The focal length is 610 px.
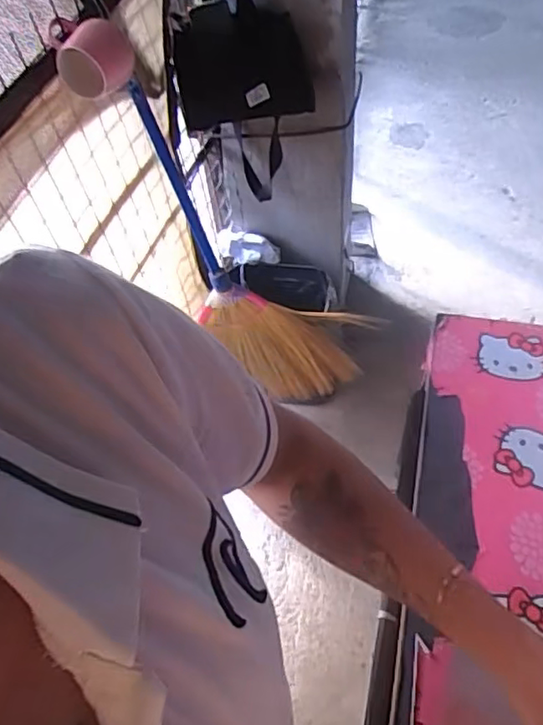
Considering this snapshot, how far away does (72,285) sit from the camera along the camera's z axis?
0.827ft

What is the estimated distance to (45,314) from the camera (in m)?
0.240

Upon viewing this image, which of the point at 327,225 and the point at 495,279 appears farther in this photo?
the point at 495,279

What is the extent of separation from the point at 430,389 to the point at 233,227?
1067 mm

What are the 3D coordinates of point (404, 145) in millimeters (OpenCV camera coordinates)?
(607, -991, 2740)

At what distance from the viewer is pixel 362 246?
2195 mm

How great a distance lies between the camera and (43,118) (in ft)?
2.841

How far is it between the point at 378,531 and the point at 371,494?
27mm

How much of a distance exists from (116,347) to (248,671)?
15.2 centimetres

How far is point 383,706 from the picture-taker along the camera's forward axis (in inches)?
21.91

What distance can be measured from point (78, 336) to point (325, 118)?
1248 millimetres

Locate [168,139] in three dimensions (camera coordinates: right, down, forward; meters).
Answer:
(-0.209, -0.453, 1.231)

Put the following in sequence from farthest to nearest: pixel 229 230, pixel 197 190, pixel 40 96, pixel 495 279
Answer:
pixel 495 279 → pixel 229 230 → pixel 197 190 → pixel 40 96

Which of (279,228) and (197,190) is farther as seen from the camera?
(279,228)

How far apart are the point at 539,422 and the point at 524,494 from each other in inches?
3.64

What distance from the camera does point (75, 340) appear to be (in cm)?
24.4

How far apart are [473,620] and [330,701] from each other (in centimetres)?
107.0

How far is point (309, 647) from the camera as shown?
140.5 centimetres

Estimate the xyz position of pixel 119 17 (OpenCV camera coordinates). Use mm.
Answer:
(-259, -586, 1025)

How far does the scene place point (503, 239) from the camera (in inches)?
86.91

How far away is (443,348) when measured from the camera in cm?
74.6

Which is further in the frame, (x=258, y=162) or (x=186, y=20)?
(x=258, y=162)

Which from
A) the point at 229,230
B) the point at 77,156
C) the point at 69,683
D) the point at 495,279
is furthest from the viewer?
the point at 495,279
